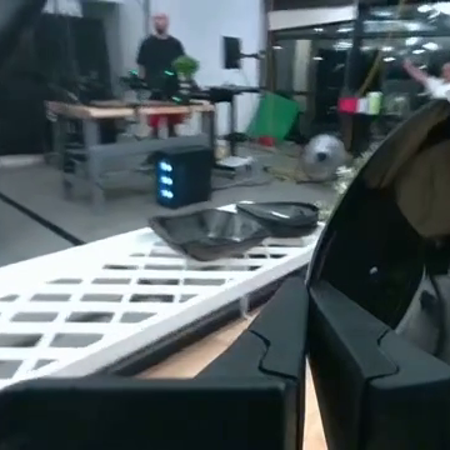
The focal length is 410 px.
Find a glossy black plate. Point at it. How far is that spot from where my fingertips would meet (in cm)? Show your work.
Where the fingertips would meet: pixel (307, 300), depth ~ 11.0 cm
Glossy black plate: pixel (210, 235), depth ~ 34.0 cm
Forward = object depth - fingertip depth = 34.0 - 11.0 = 23.0 cm
Right of the fingertips ~ -6.0 cm
Down from the fingertips ~ -1.4 cm
Distance = sqrt(forward**2 + right**2 + down**2) = sqrt(23.0**2 + (-6.0)**2 + (-1.4)**2) = 23.8 cm
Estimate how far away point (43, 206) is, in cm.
321.0
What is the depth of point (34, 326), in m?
0.24
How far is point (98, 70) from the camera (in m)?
3.54
